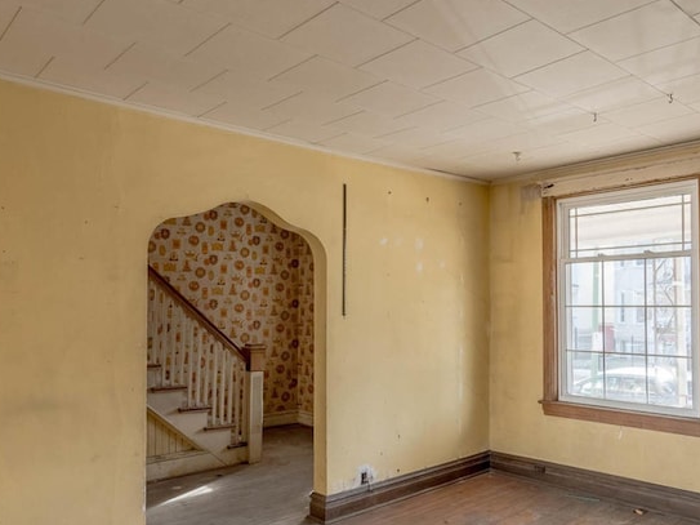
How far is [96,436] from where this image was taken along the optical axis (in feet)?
10.6

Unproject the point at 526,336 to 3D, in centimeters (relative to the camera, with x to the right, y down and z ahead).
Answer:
(161, 67, 543)

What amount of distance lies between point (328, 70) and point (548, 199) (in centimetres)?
307

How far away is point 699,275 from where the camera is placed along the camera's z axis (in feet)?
14.5

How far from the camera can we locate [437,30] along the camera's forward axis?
2.47 meters

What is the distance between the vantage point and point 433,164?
4.99 meters

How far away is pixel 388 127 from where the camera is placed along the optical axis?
3.87 meters

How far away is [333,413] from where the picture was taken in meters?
4.40

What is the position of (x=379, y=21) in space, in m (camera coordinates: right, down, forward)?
(0.12, -0.98, 2.37)

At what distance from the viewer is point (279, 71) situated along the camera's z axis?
2907 mm

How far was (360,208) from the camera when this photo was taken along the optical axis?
15.3 feet

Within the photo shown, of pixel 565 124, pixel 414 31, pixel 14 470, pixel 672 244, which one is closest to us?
pixel 414 31

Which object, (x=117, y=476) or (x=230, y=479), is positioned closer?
(x=117, y=476)

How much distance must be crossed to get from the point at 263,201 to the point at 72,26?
1863mm

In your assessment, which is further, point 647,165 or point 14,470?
point 647,165

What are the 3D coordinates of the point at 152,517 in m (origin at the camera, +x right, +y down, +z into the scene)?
(-1.46, 1.89, 4.31)

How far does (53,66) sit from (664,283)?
444 centimetres

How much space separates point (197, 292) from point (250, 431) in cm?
198

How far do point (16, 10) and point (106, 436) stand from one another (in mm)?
2214

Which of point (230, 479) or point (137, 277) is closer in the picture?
point (137, 277)

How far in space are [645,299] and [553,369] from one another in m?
0.98

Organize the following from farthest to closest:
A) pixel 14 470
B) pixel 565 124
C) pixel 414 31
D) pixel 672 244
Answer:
pixel 672 244, pixel 565 124, pixel 14 470, pixel 414 31

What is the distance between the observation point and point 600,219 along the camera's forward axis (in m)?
5.06
